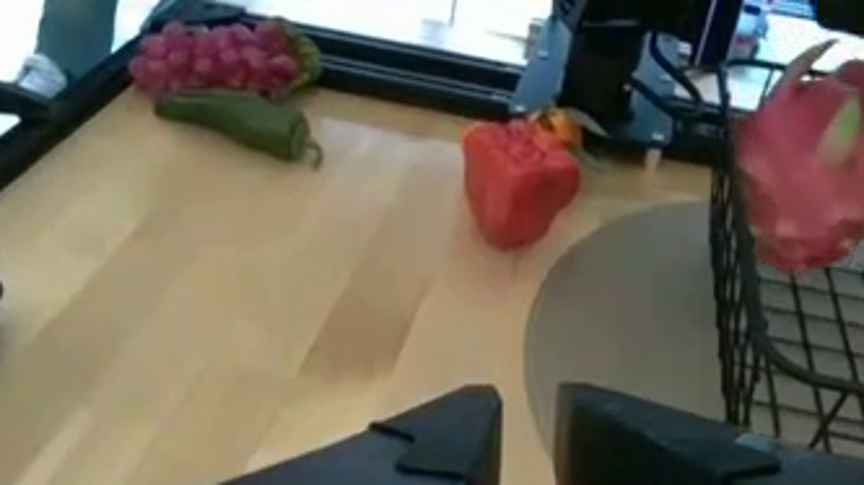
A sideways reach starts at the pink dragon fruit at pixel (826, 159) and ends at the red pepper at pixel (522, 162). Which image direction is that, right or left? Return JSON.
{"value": "left"}
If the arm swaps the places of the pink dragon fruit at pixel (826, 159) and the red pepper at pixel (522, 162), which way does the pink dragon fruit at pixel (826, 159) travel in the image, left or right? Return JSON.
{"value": "left"}
